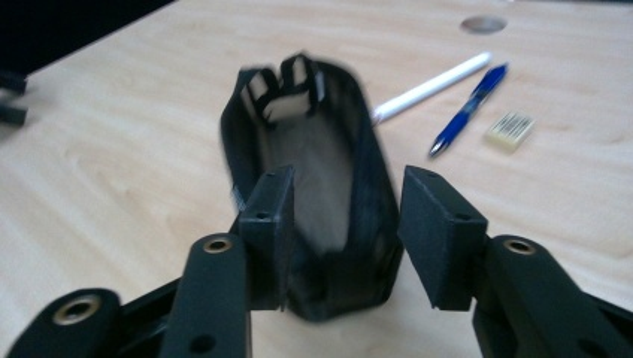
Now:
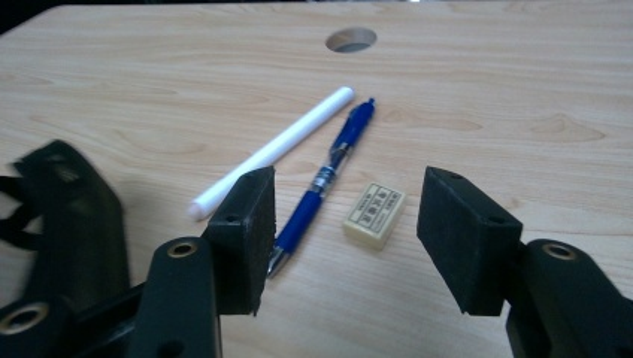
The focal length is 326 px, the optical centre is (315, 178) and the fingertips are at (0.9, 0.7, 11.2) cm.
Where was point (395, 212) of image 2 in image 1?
[525, 132]
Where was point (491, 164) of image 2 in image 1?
[604, 115]
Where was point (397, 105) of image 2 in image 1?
[524, 72]
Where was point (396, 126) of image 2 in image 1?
[523, 85]
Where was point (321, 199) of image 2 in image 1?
[468, 119]
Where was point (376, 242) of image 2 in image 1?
[510, 146]
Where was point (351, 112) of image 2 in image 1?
[488, 72]
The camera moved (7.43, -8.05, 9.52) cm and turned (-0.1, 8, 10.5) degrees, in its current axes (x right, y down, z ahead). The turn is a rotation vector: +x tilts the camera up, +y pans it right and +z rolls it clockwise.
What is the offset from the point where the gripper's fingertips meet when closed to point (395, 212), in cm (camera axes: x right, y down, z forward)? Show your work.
In image 1: (525, 132)
Lens distortion: small
With the camera's turn undone = (525, 132) rotated by (0.1, -8, -10.5) degrees = (455, 104)
Disparity in y = 104 − 212 = -108 px
Pixels from centre = 104 − 178 = -74 px
Depth = (focal length × move down − pixels from centre × move ahead) / disparity = (326 × (-8.05) − (-74) × 9.52) / (-108) = (-2624.3 − (-704.48)) / (-108) = -1919.82 / (-108) = 17.8 cm
Right of the camera = (x − centre x) × depth / focal length = (395 − 315) × 17.8 / 326 = 4.4 cm
Down from the camera = (y − centre y) × depth / focal length = (212 − 178) × 17.8 / 326 = 1.9 cm
Offset = (right, down, depth) − fingertips = (4.4, 1.9, 17.8) − (0.9, 0.7, 11.2) = (3.5, 1.2, 6.6) cm
Between the fingers? no
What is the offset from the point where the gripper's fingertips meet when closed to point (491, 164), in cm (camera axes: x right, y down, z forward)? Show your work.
In image 1: (604, 115)
Lens distortion: small
With the camera's turn undone = (604, 115) rotated by (0.1, -8, -10.5) degrees = (517, 78)
Disparity in y = 78 − 164 = -86 px
Pixels from centre = 78 − 178 = -100 px
Depth = (focal length × move down − pixels from centre × move ahead) / disparity = (326 × (-8.05) − (-100) × 9.52) / (-86) = (-2624.3 − (-952)) / (-86) = -1672.3 / (-86) = 19.4 cm
Right of the camera = (x − centre x) × depth / focal length = (491 − 315) × 19.4 / 326 = 10.5 cm
Down from the camera = (y − centre y) × depth / focal length = (164 − 178) × 19.4 / 326 = -0.8 cm
Offset = (right, down, depth) − fingertips = (10.5, -0.8, 19.4) − (0.9, 0.7, 11.2) = (9.6, -1.5, 8.2) cm
Between the fingers? no
